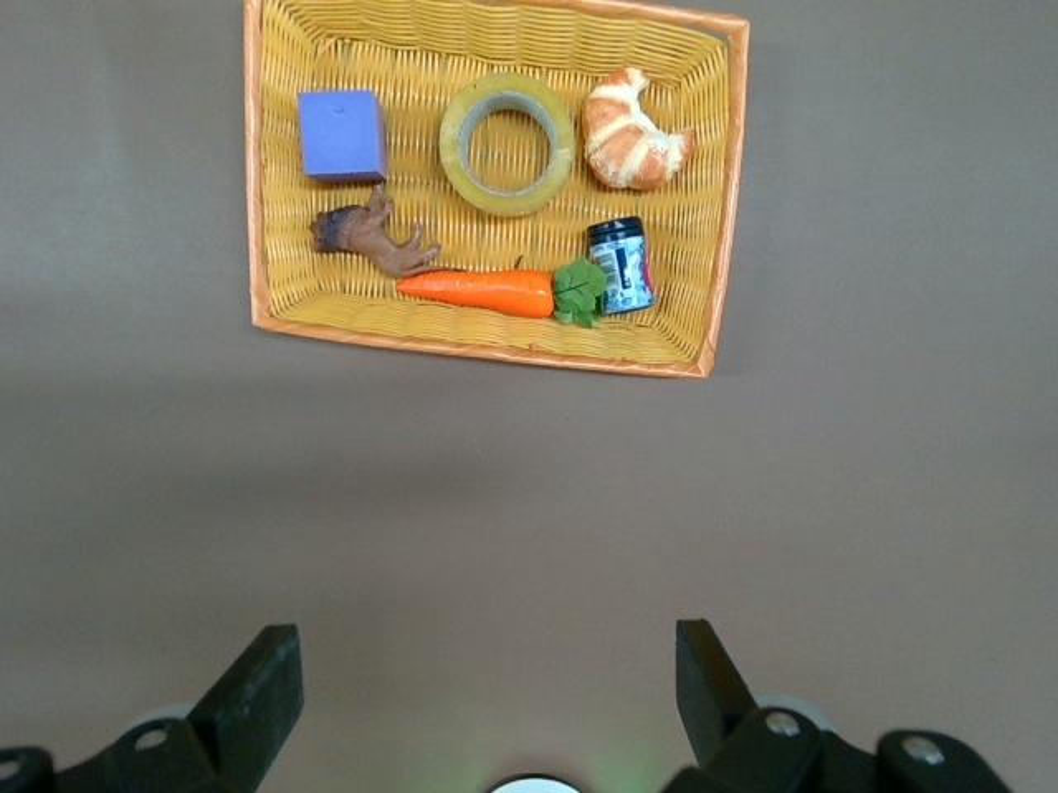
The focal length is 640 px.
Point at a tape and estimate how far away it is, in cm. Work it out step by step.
Pixel: (562, 151)
Endpoints: (506, 73), (506, 217)
Span in the image = 217 − 73 = 144 px
Actual span ≈ 11.4 cm
Depth = focal length × actual span / span in the image = 640 × 11.4 / 144 = 50.7 cm
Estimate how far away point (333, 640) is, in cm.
63.0
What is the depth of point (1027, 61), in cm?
56.0
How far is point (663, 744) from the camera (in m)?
0.661
